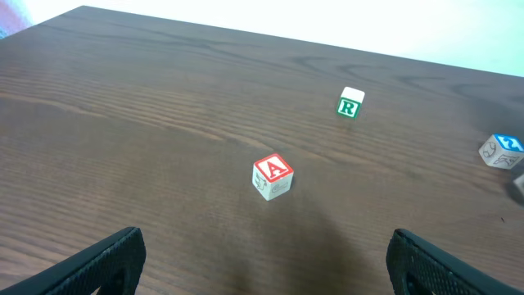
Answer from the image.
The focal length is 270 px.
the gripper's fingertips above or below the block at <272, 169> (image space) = below
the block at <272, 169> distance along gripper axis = 6 inches
